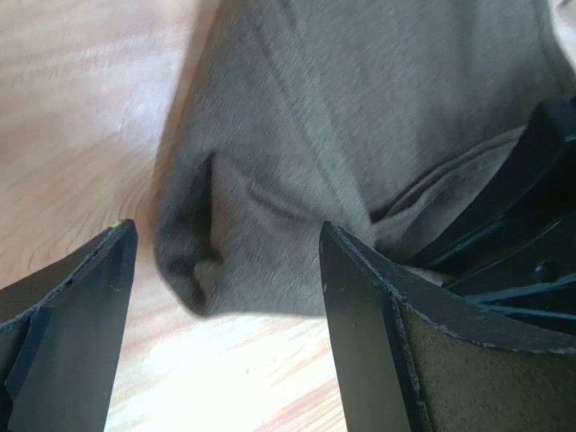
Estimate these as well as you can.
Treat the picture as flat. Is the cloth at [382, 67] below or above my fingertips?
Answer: Above.
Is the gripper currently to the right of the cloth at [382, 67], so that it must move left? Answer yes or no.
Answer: No.
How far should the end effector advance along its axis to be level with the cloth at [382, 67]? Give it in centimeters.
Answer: 10.2 cm.
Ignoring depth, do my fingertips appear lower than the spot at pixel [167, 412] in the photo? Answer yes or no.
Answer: No.
